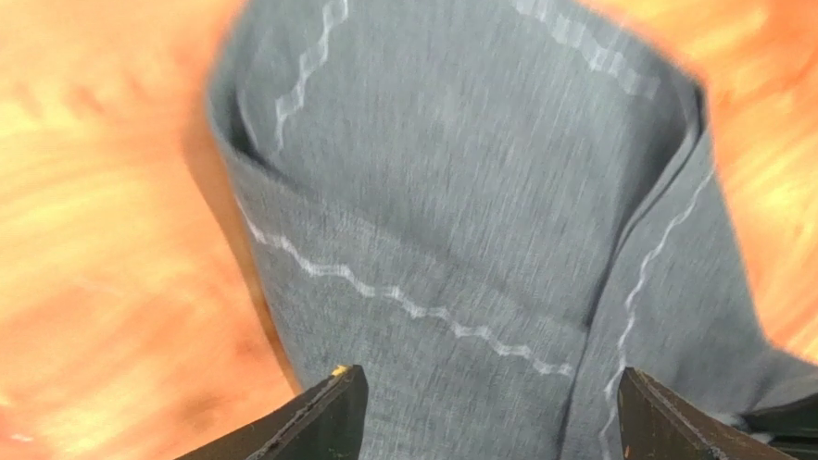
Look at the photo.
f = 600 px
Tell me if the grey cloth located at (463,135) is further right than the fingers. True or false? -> False
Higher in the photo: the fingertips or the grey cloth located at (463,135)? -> The grey cloth located at (463,135).
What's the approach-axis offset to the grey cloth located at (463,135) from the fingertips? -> Approx. 15.1 cm.
